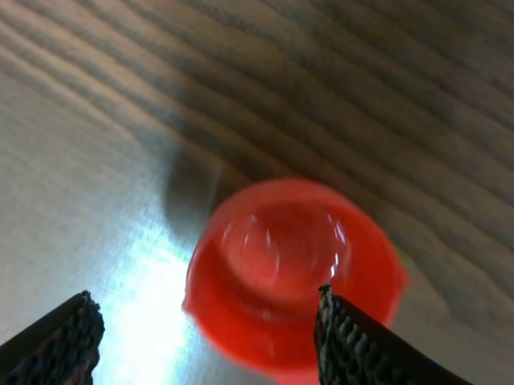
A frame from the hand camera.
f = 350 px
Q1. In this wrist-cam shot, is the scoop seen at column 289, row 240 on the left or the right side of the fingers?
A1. right

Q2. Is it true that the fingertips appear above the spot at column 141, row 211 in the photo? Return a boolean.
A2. False

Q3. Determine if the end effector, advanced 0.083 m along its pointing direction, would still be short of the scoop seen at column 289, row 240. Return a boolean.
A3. False

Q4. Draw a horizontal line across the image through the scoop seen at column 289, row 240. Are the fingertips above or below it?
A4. Below

